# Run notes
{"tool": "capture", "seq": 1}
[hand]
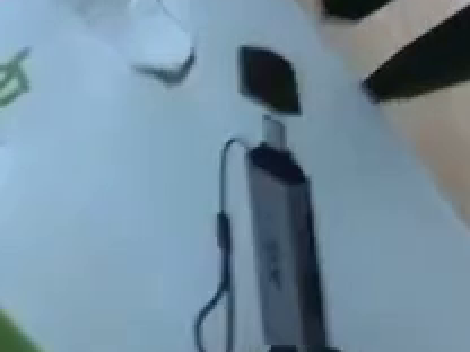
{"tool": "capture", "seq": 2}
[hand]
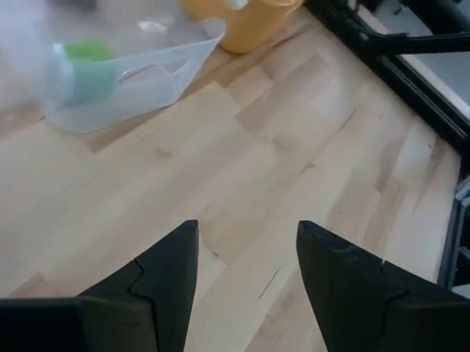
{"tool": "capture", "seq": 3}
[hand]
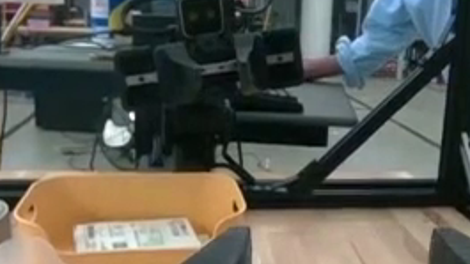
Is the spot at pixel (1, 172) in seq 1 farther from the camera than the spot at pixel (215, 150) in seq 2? No
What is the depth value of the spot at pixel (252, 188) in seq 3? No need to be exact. 25 inches
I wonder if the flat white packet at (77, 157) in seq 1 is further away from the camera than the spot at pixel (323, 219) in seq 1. No
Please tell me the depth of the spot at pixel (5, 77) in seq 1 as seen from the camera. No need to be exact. 4 inches
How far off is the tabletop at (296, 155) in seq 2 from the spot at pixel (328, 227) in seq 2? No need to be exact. 3 inches
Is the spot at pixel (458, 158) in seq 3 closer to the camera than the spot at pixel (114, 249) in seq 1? No
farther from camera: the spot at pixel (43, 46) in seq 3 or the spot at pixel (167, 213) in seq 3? The spot at pixel (43, 46) in seq 3
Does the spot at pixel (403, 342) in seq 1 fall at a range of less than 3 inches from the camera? No
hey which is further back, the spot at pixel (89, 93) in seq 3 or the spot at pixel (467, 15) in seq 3 The spot at pixel (89, 93) in seq 3
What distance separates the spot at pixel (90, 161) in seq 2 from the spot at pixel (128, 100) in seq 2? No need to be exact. 3 inches
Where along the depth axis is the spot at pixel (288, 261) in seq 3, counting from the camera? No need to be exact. 19 inches
